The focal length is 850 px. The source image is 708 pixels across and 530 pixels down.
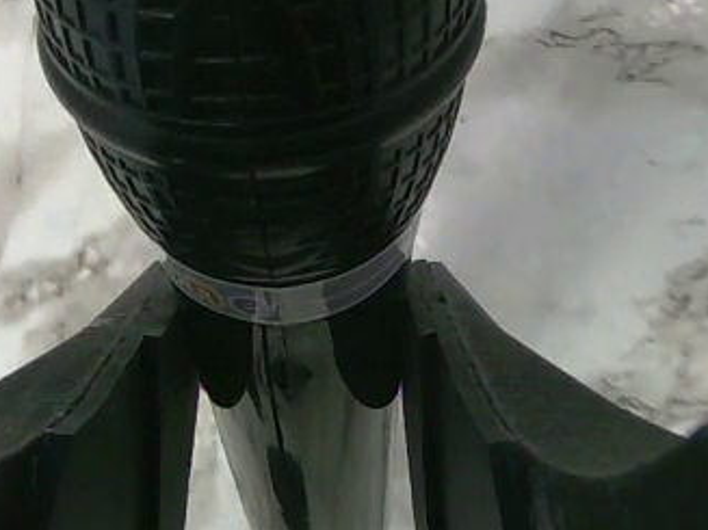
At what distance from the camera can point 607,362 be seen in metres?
0.239

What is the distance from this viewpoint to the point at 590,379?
24.2 centimetres

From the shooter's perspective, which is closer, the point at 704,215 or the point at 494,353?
the point at 494,353

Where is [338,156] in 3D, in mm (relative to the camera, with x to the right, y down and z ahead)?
(-2, -11, 88)

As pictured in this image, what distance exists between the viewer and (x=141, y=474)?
0.098 metres

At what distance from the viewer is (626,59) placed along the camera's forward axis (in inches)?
8.68

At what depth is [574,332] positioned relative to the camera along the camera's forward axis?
24.0cm

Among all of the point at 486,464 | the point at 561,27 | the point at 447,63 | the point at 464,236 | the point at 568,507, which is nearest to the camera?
the point at 568,507

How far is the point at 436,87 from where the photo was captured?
0.090 m

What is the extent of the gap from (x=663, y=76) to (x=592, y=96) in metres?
0.019

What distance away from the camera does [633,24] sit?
0.218 metres

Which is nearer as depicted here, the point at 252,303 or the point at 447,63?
the point at 447,63

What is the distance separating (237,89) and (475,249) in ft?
0.558

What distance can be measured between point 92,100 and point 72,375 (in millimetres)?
30

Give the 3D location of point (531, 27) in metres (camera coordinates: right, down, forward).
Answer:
(0.048, -0.065, 0.225)

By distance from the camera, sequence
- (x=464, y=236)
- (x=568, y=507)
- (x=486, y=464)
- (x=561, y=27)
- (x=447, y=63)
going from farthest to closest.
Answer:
(x=464, y=236) > (x=561, y=27) > (x=447, y=63) > (x=486, y=464) > (x=568, y=507)

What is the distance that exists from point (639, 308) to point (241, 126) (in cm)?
17.6

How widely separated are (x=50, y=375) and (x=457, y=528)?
0.153ft

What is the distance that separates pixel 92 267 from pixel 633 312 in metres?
0.170

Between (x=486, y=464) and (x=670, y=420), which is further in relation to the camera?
(x=670, y=420)

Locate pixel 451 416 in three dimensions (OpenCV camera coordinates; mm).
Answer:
(10, 15, 88)

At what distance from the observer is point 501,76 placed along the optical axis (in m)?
0.231

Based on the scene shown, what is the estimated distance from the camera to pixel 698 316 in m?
0.230
